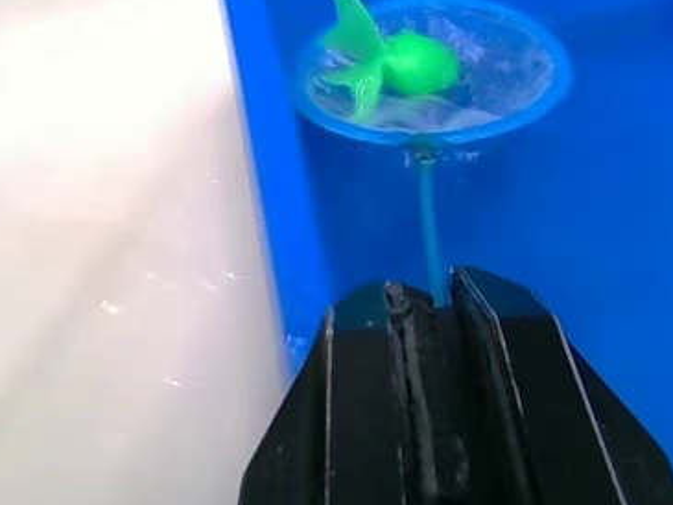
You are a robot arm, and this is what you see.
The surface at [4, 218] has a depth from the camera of 254 millimeters.
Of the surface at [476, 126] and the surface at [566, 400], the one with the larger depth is the surface at [476, 126].
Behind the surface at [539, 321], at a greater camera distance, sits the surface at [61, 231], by 175 millimeters.
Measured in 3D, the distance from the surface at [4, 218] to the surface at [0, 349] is 52 millimeters.
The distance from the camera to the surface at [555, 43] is 200 millimeters.
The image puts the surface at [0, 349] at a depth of 225 millimeters.
